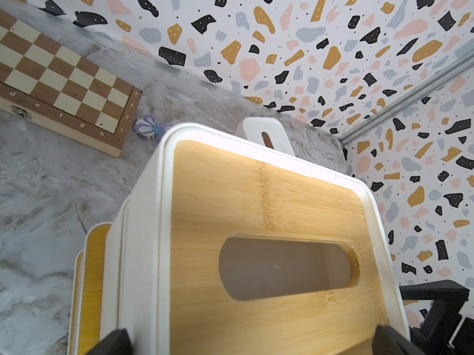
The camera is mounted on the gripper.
Prompt: Left or right of the gripper: the chessboard near (23, 62)? Tell me briefly.
Response: Going by the photo, left.

Prompt: If the hand keeps moving straight where it points, how far until the fingertips are level with the chessboard near (23, 62) (millimetres)? Tell me briefly.
Response: 307 millimetres more.

